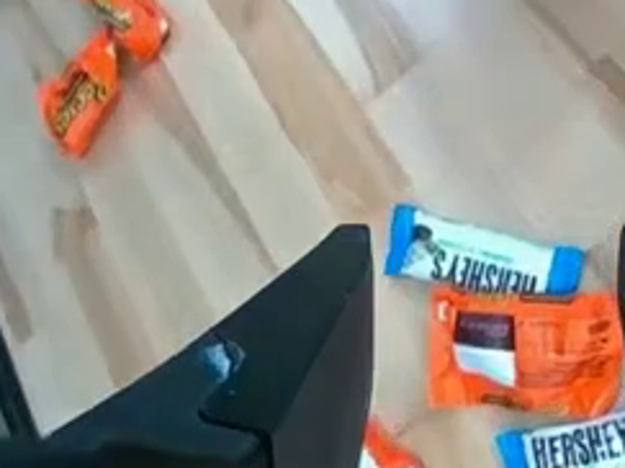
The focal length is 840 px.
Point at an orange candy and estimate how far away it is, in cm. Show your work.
Location: (525, 351)
Edges: (525, 411), (528, 300)
Apparent size = sqrt((528 - 525)^2 + (411 - 300)^2) = 111 px
True size: about 4.7 cm
Depth = focal length * true size / apparent size = 840 * 4.7 / 111 = 35.6 cm
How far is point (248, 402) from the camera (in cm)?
6.1
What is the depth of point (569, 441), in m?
0.342
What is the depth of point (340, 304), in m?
0.079
